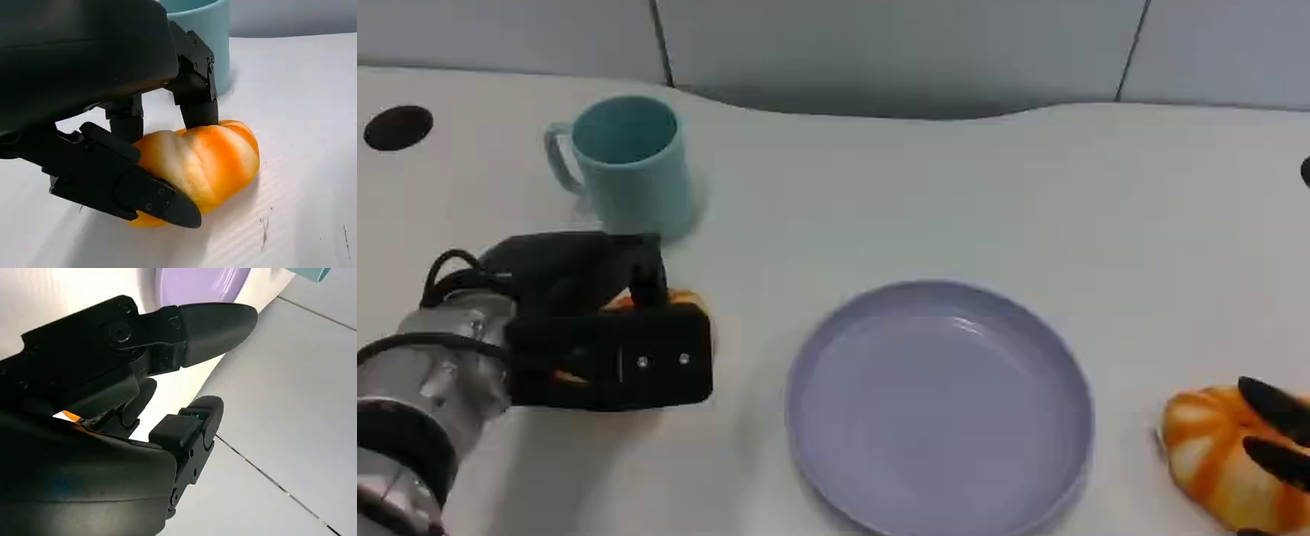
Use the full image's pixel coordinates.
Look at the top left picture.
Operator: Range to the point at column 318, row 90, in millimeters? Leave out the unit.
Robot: 234
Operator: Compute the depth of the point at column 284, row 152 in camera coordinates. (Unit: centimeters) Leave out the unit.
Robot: 18.4
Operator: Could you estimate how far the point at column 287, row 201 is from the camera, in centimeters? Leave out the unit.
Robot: 15.4
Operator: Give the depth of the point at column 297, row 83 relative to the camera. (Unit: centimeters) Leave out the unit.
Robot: 25.2
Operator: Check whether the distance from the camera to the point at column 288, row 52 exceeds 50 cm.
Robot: No.
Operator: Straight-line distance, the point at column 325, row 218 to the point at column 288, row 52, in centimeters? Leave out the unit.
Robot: 24.6
